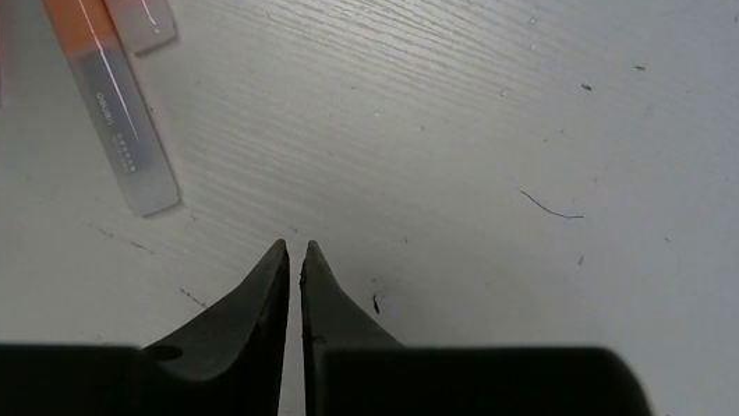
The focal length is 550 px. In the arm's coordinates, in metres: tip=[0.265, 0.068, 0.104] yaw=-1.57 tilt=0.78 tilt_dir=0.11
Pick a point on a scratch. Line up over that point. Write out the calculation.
Scratch: at (527, 194)
Going straight down, the gripper lands at: (326, 206)
Error right in the picture: about 0.086 m
Error up in the picture: about 0.007 m
Picture right, in the arm's axes = (cos(yaw), sin(yaw)) = (cos(-1.57), sin(-1.57)) = (0.001, -1.000)
Picture up, in the arm's axes = (-sin(yaw), cos(yaw)) = (1.000, 0.001)
Move = error right * picture right + error up * picture up = 0.086 * (0.001, -1.000) + 0.007 * (1.000, 0.001) = (0.007, -0.086) m
Goal = tip + move = (0.265, 0.068) + (0.007, -0.086) = (0.272, -0.018) m
Length of the move = sqrt(0.007^2 + (-0.086)^2) = 0.086 m
Lined up to begin with (within 0.02 m)? 0.086 >= 0.02, so no
